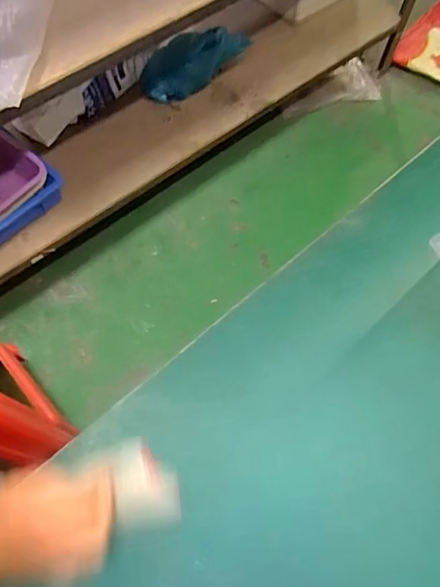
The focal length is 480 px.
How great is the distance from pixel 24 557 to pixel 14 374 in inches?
29.35

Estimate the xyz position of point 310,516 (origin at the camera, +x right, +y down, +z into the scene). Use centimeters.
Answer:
(8.5, 21.1, 44.5)

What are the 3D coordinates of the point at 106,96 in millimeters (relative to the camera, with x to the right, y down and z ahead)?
(-316, -542, 1335)

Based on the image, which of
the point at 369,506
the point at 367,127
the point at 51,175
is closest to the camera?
the point at 369,506

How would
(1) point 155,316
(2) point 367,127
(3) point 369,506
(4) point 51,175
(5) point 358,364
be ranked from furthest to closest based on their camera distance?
(2) point 367,127 > (1) point 155,316 > (4) point 51,175 > (5) point 358,364 > (3) point 369,506

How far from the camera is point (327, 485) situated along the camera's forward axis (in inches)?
18.01

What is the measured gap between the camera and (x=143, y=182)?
123.7 centimetres

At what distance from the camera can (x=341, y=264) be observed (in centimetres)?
53.7

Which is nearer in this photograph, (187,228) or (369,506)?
(369,506)

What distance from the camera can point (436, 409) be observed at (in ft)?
1.59

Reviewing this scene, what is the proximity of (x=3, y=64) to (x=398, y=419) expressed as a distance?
2.709 feet

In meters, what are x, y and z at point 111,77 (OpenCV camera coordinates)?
(-0.289, -0.568, 1.275)

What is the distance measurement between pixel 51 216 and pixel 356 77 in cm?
116.3

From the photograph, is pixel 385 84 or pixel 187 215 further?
pixel 385 84

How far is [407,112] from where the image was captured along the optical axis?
171.8 centimetres

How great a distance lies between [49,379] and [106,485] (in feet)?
2.84

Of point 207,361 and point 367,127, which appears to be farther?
point 367,127

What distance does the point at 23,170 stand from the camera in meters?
1.14

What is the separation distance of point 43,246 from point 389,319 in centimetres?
88.6

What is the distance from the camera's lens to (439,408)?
19.12 inches

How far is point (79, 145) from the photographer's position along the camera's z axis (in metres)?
1.30

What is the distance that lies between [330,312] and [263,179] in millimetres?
991

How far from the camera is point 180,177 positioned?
142.8cm
